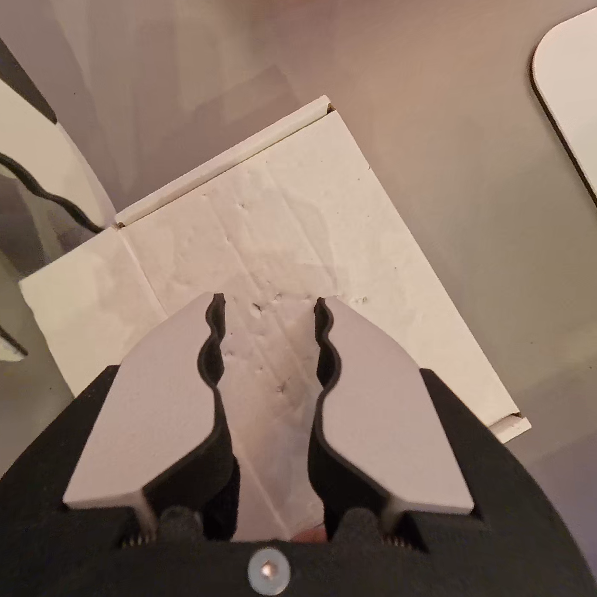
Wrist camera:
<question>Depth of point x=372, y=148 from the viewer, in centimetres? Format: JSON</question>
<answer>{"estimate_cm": 21.6}</answer>
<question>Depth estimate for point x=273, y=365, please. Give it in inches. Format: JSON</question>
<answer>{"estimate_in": 5.5}</answer>
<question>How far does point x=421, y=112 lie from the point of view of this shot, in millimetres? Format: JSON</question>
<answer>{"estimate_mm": 222}</answer>
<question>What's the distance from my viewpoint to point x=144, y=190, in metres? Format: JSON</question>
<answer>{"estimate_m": 0.201}</answer>
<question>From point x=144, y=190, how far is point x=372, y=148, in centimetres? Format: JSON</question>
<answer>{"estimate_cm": 13.4}</answer>
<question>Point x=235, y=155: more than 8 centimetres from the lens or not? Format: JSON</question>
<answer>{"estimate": true}</answer>
